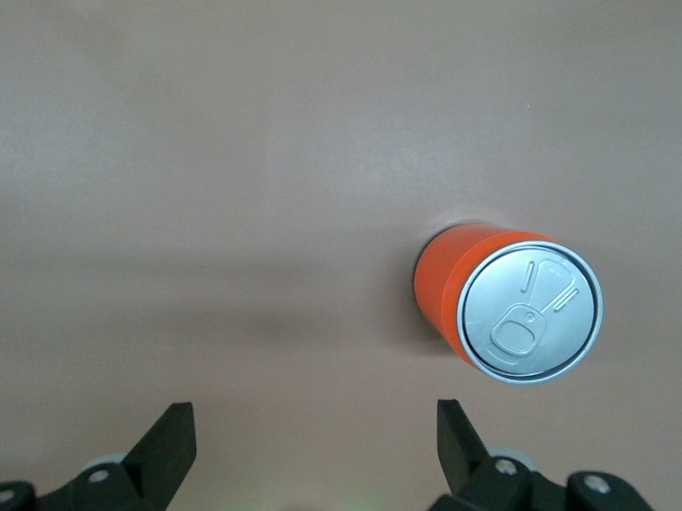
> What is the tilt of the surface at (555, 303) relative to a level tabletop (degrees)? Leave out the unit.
2
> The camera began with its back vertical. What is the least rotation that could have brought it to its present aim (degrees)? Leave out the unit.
82
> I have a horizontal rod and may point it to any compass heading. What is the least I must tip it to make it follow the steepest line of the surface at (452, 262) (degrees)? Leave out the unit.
87
